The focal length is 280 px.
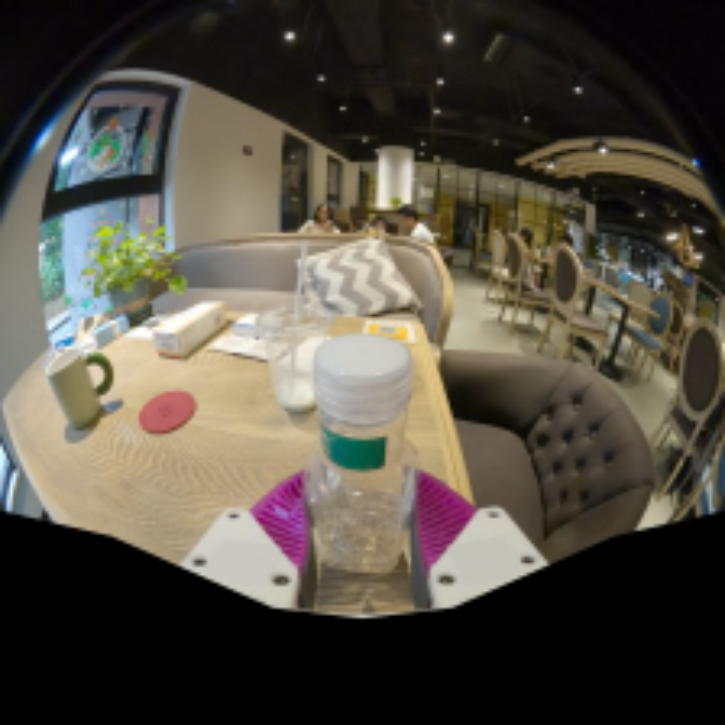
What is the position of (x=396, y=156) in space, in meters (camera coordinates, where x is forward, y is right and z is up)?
(4.129, 0.608, 3.723)

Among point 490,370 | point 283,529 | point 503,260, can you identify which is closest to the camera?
point 283,529

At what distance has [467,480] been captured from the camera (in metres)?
0.247

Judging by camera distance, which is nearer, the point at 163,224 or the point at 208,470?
the point at 208,470

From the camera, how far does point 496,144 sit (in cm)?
336.2

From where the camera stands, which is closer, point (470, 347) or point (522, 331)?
point (470, 347)

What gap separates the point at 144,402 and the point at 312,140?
16.174ft

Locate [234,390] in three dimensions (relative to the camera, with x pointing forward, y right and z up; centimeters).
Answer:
(35.7, -17.5, -3.9)

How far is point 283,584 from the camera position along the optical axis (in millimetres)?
63

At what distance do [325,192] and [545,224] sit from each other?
16.023ft

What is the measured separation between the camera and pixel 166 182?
1367mm

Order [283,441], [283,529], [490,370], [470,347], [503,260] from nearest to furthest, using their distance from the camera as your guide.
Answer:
1. [283,529]
2. [283,441]
3. [490,370]
4. [470,347]
5. [503,260]

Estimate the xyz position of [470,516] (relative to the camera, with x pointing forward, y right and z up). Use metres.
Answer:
(0.095, 0.043, -0.062)

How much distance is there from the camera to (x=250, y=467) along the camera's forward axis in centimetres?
24.6

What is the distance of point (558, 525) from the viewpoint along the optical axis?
0.379 m

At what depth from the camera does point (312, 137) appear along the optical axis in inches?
131.47

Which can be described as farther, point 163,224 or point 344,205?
point 344,205

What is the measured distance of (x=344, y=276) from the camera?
3.944 feet

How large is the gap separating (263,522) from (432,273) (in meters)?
1.204

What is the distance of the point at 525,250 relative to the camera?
7.159 feet

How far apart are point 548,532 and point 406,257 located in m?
1.263

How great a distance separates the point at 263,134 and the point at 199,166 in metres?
1.313

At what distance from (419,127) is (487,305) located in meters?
3.387
